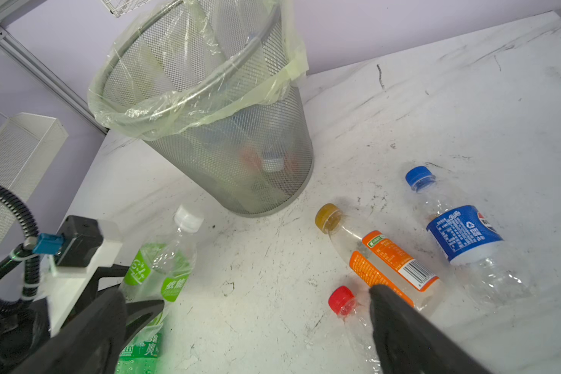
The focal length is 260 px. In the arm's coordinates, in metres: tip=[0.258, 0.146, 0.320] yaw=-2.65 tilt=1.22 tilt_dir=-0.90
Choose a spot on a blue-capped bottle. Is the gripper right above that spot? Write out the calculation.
Blue-capped bottle: at (462, 236)
Going straight down, the gripper lands at: (356, 357)
Error right in the image ≈ 0.143 m
Error up in the image ≈ 0.089 m
Image right, in the arm's axes = (cos(yaw), sin(yaw)) = (cos(-2.65), sin(-2.65)) = (-0.882, -0.472)
Image up, in the arm's axes = (-sin(yaw), cos(yaw)) = (0.472, -0.882)
Move = error right * image right + error up * image up = 0.143 * (-0.882, -0.472) + 0.089 * (0.472, -0.882) = (-0.084, -0.146) m
Target = tip + move = (0.258, 0.146) + (-0.084, -0.146) = (0.174, 0.000) m
Length of the move = sqrt((-0.084)^2 + (-0.146)^2) = 0.168 m
Lined up (within 0.02 m)? 0.168 >= 0.02, so no
